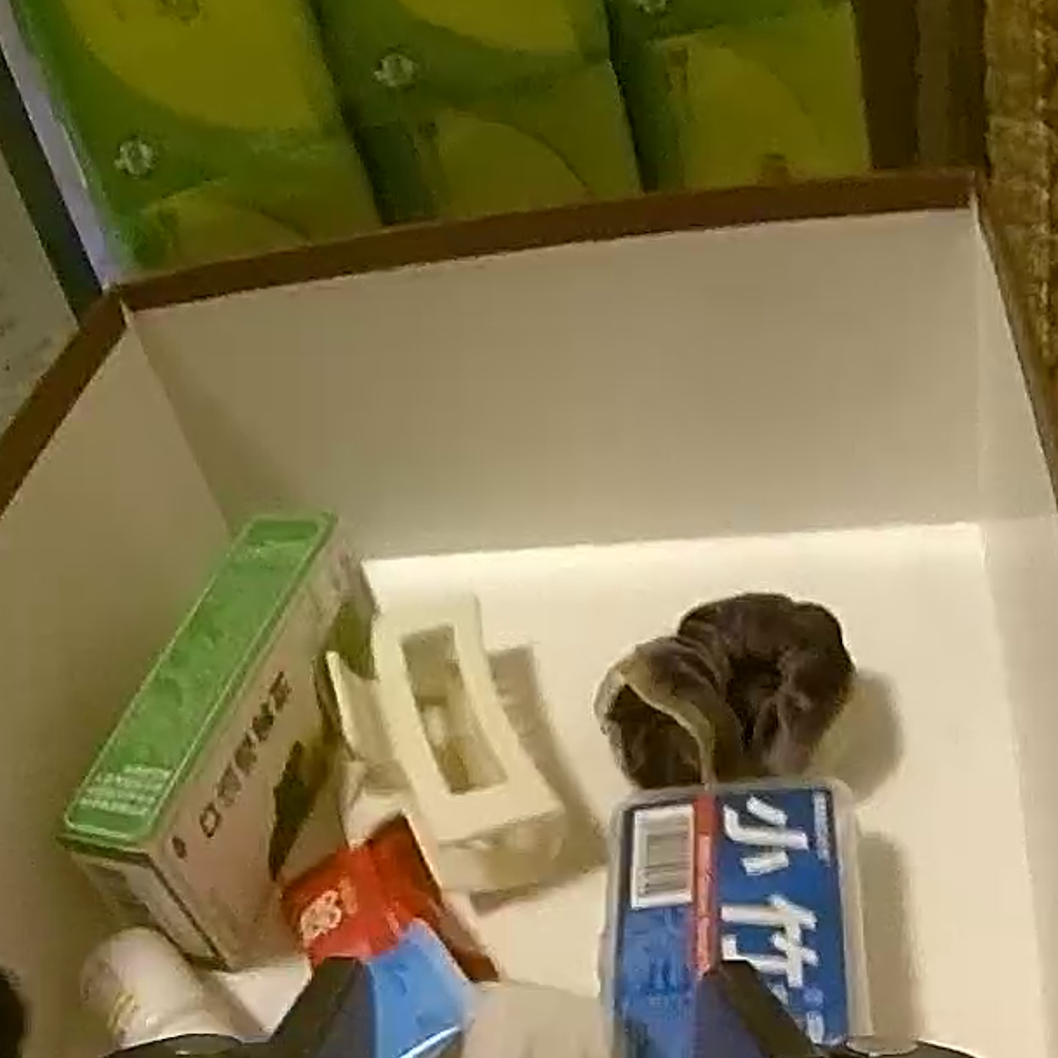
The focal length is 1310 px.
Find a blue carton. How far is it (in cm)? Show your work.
Position in the image: (716, 869)
Edges: (607, 947), (859, 930)
Size in pixels = sqrt((859 - 607)^2 + (947 - 930)^2) = 253 px
Actual size: about 5.3 cm
Depth = focal length * actual size / size in pixels = 1310 * 5.3 / 253 = 27.4 cm
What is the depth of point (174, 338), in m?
0.369
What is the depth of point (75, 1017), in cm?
31.1
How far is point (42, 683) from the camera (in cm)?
32.1
